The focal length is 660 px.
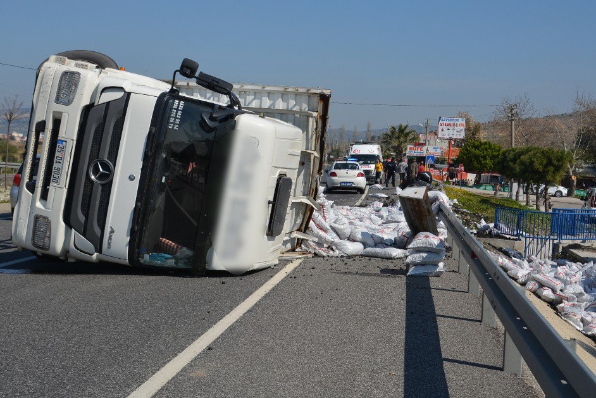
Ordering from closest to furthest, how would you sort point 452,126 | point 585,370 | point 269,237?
1. point 585,370
2. point 269,237
3. point 452,126

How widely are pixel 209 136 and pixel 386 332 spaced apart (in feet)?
10.5

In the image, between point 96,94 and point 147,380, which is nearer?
point 147,380

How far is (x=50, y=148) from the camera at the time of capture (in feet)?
25.0

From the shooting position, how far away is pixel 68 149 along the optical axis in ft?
24.7

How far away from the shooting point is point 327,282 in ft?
27.3

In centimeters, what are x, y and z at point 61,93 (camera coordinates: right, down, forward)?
(-274, -121, 759)

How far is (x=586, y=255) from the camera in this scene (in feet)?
55.7

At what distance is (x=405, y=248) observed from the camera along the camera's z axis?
10927 mm

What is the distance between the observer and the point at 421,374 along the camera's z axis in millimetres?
4720

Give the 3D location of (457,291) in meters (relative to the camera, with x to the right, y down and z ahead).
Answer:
(1.94, 1.13, 8.01)

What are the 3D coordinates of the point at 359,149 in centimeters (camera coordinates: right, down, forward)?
(415, -336, 4411)

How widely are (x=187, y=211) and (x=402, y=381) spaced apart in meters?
3.84

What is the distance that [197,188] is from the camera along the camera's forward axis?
7.67 m

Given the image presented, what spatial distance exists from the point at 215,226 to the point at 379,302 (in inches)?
81.9

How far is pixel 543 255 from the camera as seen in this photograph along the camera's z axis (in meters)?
18.1

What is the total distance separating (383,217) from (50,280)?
9.08 m

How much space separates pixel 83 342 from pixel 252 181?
312 cm

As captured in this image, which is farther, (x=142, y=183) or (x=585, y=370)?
(x=142, y=183)

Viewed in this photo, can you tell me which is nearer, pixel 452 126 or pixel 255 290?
pixel 255 290

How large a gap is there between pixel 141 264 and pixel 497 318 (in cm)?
398

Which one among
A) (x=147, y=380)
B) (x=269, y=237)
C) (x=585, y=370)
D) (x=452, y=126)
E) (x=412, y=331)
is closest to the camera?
(x=585, y=370)

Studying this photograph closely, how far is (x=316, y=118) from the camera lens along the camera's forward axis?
11.0 metres
